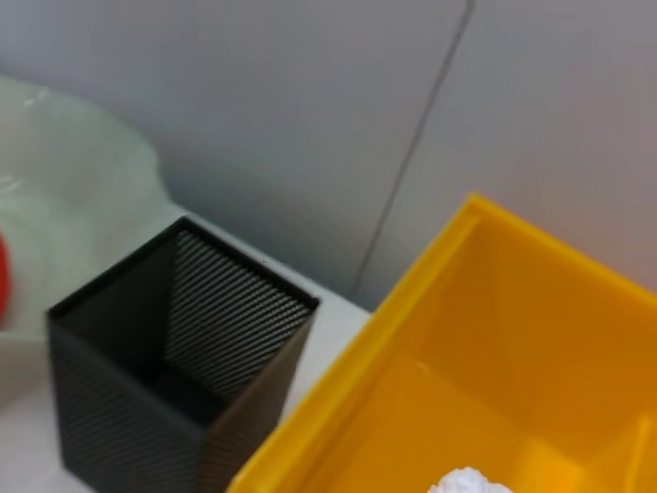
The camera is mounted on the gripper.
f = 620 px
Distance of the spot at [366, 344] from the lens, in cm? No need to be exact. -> Maybe 24 cm.
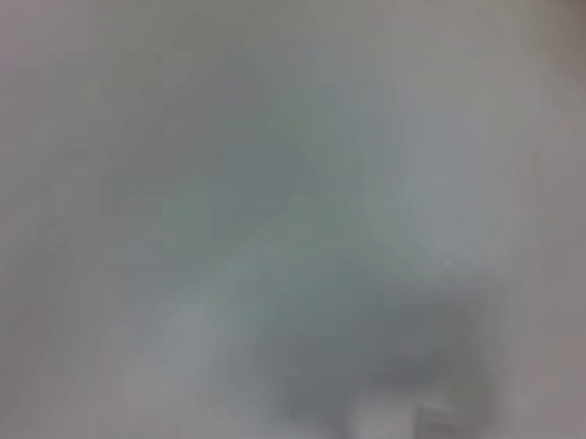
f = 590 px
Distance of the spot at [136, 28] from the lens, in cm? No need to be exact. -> Maybe 24 cm.
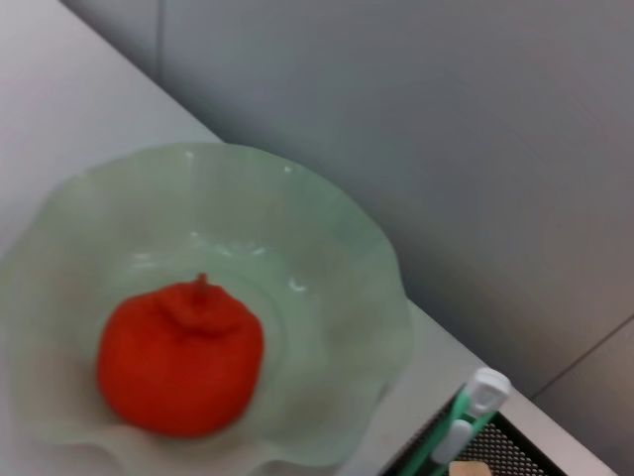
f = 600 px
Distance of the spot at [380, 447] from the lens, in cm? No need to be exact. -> Maybe 35 cm.
